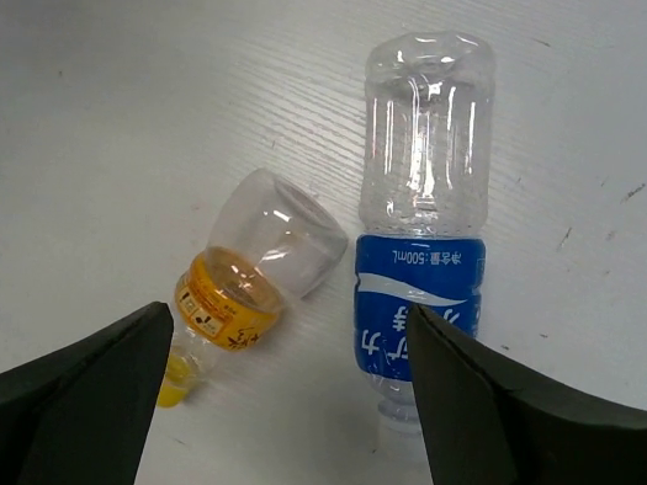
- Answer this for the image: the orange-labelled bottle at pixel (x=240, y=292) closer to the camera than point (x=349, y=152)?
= yes
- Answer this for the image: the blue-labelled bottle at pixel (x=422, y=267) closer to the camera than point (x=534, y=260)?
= yes
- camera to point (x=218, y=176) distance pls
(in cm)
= 29.9
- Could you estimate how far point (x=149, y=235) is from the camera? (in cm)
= 30.4
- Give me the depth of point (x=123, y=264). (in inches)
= 12.1
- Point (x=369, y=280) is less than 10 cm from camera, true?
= no
